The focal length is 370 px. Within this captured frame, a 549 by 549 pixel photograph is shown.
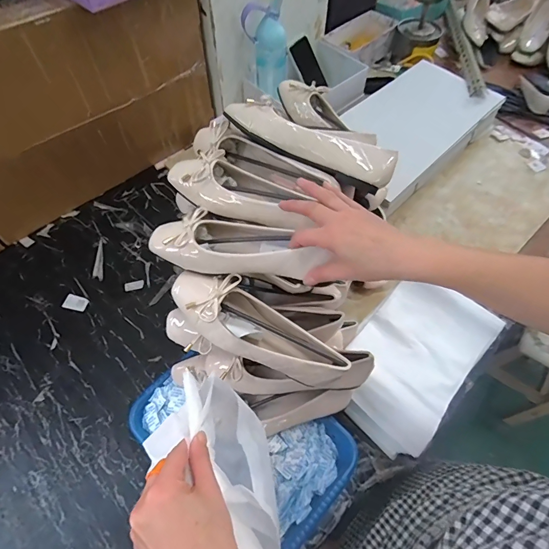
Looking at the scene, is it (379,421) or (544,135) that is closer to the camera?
(379,421)

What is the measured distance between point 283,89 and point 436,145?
31.46 inches

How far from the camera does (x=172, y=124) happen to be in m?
0.969

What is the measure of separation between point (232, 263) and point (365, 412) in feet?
1.245

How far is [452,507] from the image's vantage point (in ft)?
1.427

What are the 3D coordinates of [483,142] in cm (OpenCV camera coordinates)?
(59.7, -37.8, 104.6)

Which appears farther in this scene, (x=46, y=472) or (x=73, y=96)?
(x=73, y=96)

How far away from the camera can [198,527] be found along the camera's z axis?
277 mm

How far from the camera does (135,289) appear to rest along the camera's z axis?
819mm

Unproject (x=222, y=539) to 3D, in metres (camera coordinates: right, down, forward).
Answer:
(-0.040, 0.202, 0.280)

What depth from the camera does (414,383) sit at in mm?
672

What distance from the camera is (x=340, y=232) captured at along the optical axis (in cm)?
39.3

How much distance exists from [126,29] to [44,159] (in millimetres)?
324

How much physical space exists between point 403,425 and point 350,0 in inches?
45.87

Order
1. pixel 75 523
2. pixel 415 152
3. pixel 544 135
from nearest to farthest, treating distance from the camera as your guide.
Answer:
1. pixel 75 523
2. pixel 544 135
3. pixel 415 152

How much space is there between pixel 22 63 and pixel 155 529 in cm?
77.3

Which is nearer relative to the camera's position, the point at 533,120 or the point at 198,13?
the point at 198,13

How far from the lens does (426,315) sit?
731mm

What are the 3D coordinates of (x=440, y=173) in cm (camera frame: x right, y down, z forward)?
(44.9, -27.2, 98.7)

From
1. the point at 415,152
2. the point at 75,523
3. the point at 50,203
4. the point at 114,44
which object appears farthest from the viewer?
the point at 415,152

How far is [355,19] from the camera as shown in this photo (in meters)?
1.134

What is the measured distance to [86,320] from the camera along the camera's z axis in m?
0.779

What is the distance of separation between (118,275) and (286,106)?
52.0cm
